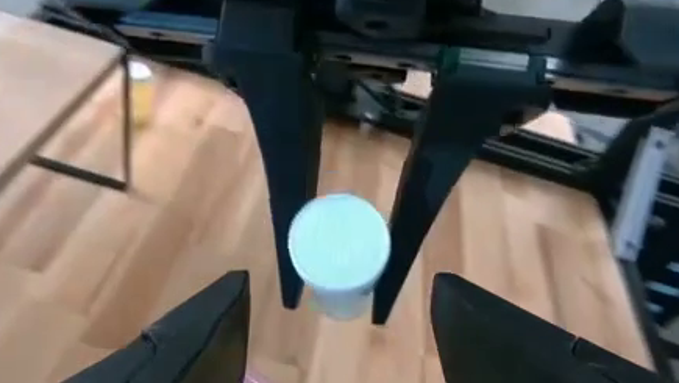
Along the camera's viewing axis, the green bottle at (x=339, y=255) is 13.2 cm out.
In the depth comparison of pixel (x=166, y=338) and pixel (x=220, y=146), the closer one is pixel (x=166, y=338).
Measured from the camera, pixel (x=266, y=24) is 15.2 cm away.
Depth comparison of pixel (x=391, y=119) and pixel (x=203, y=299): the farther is pixel (x=391, y=119).
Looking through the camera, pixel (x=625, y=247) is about 59.8 cm away.
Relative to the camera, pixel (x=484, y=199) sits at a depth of 60.6 cm.
